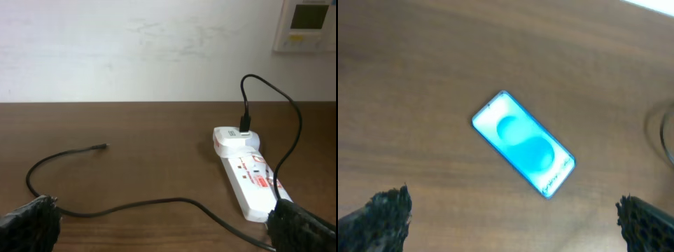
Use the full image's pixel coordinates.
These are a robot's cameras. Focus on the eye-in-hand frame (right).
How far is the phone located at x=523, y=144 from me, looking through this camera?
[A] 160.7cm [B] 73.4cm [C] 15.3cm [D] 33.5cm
D
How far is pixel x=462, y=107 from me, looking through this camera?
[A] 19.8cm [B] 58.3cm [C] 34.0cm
C
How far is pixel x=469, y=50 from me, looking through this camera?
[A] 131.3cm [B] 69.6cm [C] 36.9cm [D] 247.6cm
C
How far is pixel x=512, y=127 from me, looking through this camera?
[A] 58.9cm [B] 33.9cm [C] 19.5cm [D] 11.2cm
B
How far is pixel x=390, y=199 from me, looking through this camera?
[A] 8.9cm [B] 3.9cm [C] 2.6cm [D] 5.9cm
A
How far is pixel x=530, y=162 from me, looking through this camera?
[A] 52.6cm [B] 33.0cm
B
